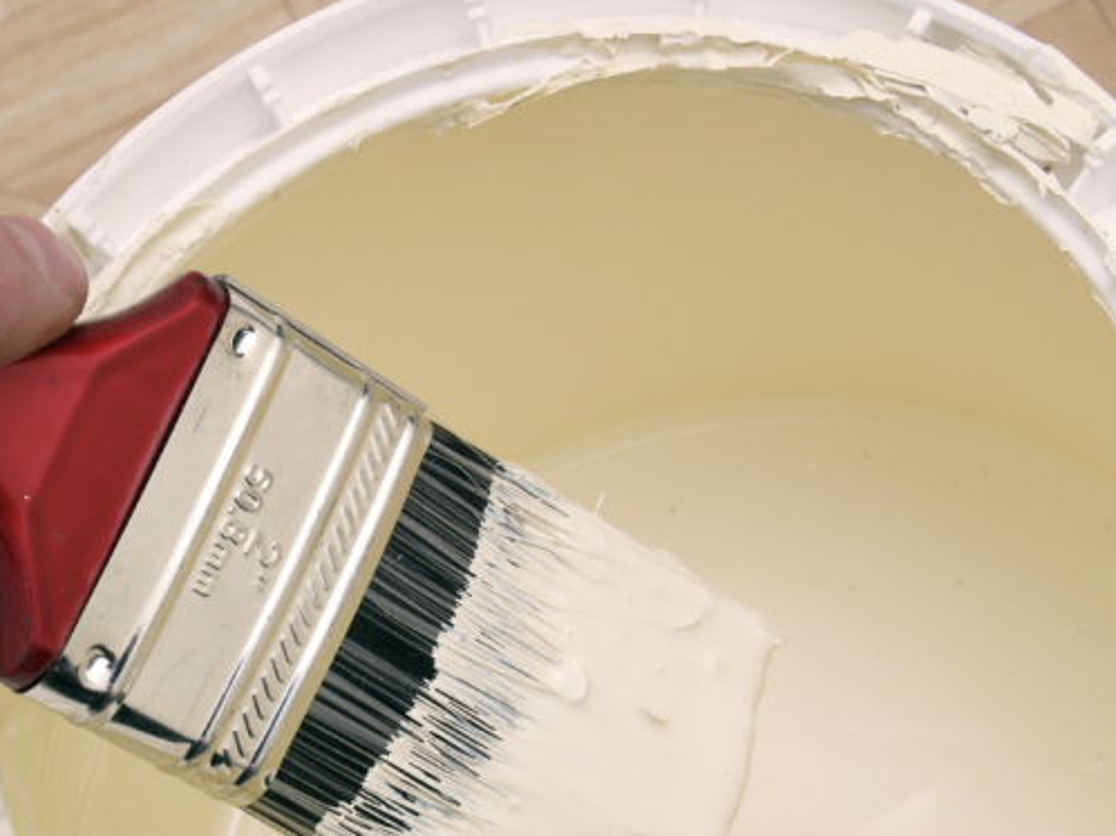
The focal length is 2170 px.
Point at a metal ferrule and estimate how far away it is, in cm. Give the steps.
Location: (242, 555)
Endpoints: (153, 761), (332, 349)
Size in the image = sqrt((332 - 153)**2 + (761 - 349)**2) = 449 px
Actual size ~ 5.1 cm
Depth = focal length * actual size / size in the image = 2170 * 5.1 / 449 = 24.6 cm
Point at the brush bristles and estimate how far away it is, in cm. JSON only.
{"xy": [390, 665], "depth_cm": 25.7}
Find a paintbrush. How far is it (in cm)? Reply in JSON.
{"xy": [343, 622], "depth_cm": 25.3}
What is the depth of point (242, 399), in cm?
24.6
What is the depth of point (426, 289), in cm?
31.8
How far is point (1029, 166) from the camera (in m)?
0.26
